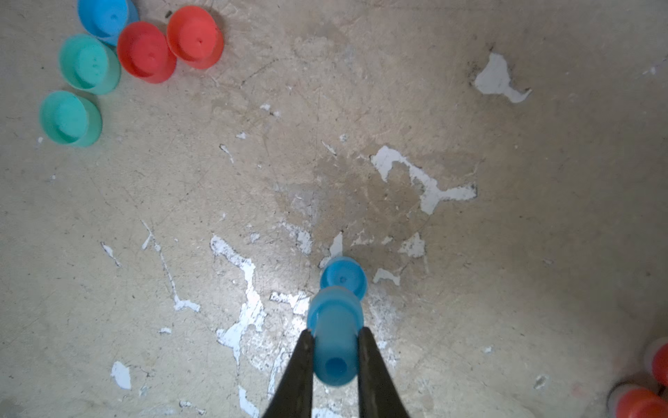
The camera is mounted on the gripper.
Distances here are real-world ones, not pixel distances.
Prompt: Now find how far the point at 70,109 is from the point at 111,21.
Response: About 5.0 centimetres apart.

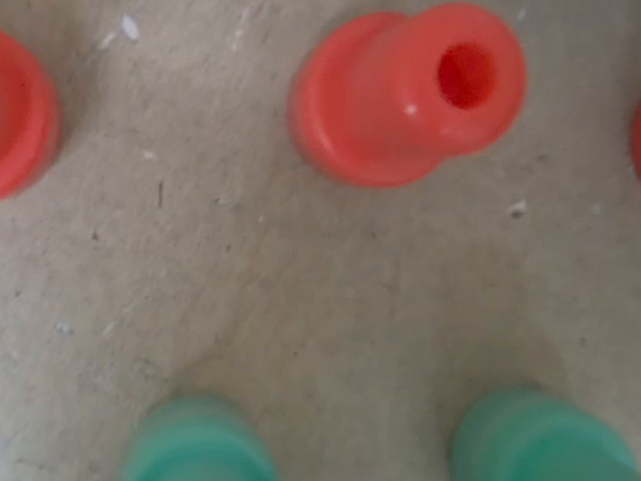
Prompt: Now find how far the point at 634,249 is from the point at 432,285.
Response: About 4.1 centimetres apart.

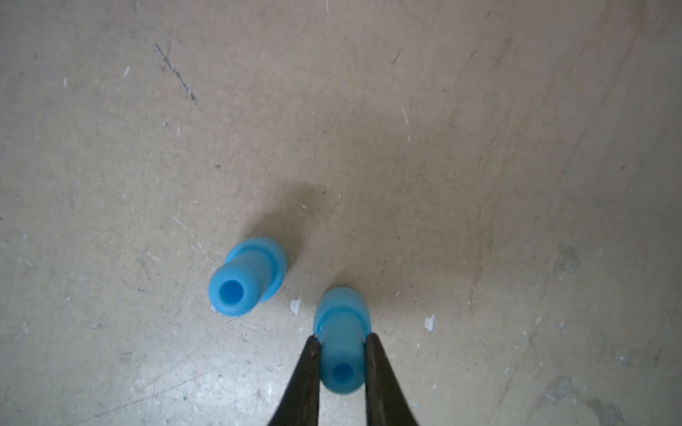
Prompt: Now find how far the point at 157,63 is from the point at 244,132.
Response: About 4.9 centimetres apart.

